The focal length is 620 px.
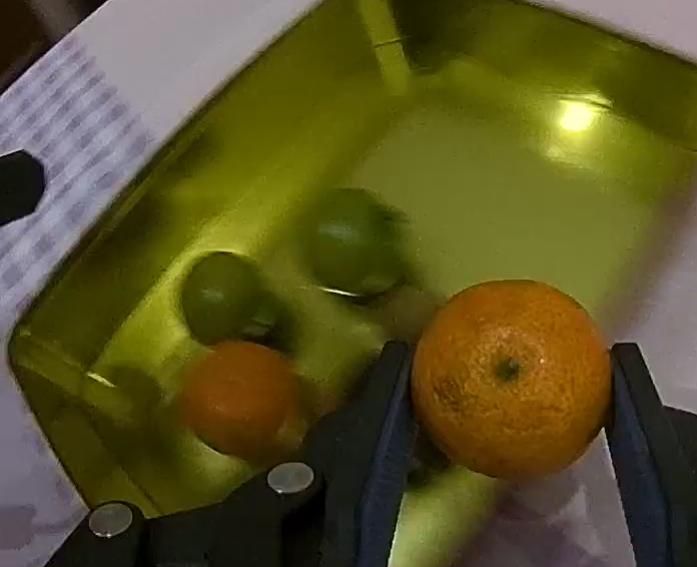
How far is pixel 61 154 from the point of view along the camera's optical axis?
13.65 inches

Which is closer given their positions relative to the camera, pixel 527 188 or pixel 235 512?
pixel 235 512

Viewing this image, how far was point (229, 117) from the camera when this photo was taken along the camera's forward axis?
25.1cm

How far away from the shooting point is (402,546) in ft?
0.602

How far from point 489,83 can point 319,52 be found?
0.078 meters

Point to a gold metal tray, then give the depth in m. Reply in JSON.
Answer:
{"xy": [514, 53], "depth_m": 0.239}

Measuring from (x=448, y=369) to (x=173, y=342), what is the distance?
0.168 m

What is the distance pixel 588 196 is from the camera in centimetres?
21.5

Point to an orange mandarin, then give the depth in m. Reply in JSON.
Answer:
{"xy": [511, 376], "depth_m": 0.101}

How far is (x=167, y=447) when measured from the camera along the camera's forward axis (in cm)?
22.9

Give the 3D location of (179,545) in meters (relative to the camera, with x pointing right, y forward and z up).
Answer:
(-0.025, 0.080, -0.037)

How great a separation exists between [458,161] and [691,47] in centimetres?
12.4

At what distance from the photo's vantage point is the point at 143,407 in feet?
0.788

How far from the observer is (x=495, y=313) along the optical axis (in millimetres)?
107

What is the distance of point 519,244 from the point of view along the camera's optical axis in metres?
0.217

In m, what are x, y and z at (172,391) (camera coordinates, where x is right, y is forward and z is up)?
(-0.071, 0.239, -0.043)

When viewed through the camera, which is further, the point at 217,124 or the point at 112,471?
the point at 217,124

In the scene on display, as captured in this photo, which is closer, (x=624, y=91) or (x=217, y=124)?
(x=624, y=91)

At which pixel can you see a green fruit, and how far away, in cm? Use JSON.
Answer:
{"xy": [354, 238], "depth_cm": 20.9}
